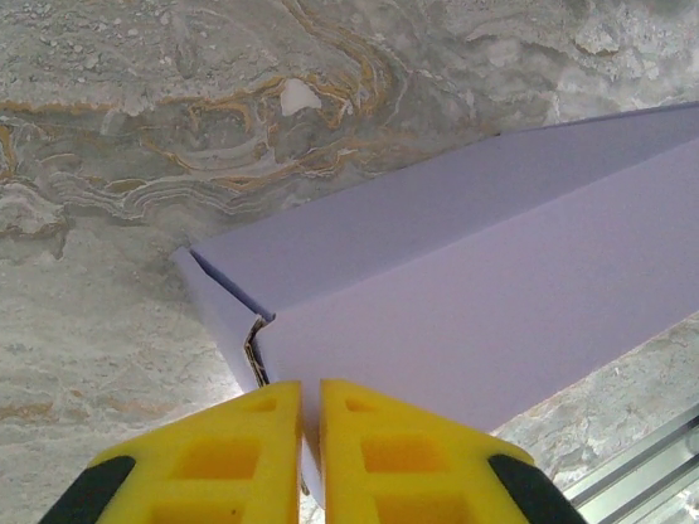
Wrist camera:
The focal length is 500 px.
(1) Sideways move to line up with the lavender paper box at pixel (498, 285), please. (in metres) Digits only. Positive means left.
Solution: -0.044
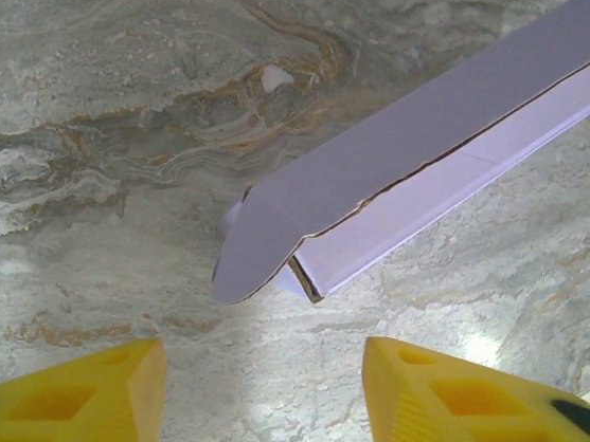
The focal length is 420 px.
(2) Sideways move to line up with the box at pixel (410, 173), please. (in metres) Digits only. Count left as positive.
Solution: -0.047
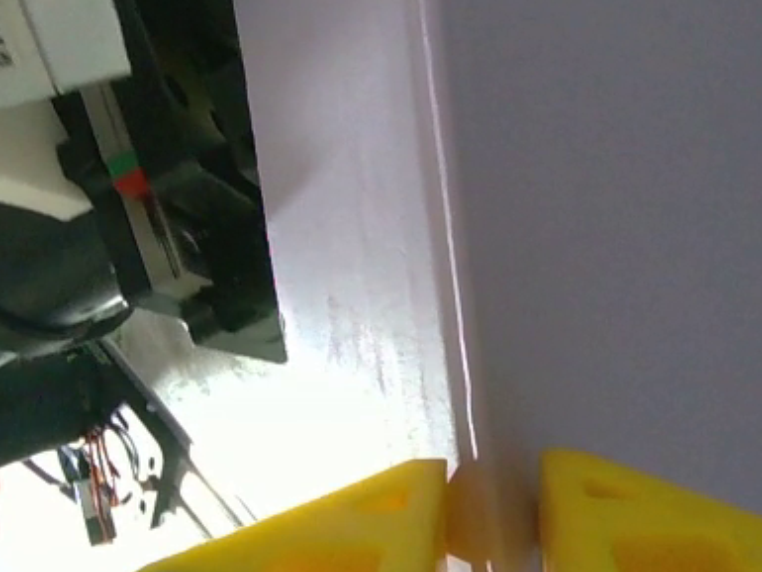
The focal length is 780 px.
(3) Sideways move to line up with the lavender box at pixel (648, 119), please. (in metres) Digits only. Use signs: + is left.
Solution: -0.024
